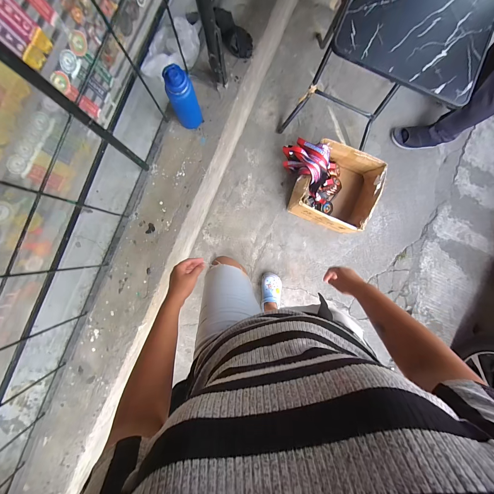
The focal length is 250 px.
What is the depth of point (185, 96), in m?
0.79
